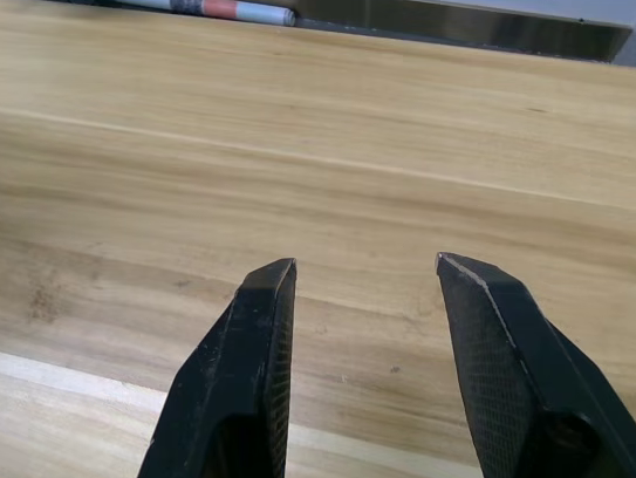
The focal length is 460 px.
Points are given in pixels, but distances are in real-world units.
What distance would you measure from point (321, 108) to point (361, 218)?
96 mm

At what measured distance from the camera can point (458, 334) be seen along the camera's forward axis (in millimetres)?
90

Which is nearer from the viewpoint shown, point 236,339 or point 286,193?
point 236,339

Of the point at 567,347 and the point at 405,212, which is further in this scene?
the point at 405,212

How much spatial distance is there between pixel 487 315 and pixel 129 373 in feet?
0.501

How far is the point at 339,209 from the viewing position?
0.792ft

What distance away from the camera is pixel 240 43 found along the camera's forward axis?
13.21 inches

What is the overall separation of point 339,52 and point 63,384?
0.262 m

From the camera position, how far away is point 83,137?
0.929ft

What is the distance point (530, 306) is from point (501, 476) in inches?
1.00

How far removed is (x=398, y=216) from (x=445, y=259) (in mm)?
141

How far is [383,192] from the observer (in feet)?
0.813

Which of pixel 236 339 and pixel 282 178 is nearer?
pixel 236 339

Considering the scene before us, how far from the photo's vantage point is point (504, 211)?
23.9 centimetres

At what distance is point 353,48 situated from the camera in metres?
0.323

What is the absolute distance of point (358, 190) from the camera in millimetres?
250

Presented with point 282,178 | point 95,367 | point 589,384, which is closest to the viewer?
point 589,384

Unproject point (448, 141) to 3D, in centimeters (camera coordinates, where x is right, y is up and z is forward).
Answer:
(7.8, 5.8, 27.2)

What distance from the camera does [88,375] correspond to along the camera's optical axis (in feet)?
0.595

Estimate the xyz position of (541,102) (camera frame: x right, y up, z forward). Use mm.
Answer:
(144, 87, 288)

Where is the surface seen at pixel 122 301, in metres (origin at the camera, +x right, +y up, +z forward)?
(-0.086, -0.027, 0.205)

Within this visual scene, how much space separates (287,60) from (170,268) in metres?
0.182

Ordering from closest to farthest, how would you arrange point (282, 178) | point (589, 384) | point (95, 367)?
point (589, 384) < point (95, 367) < point (282, 178)
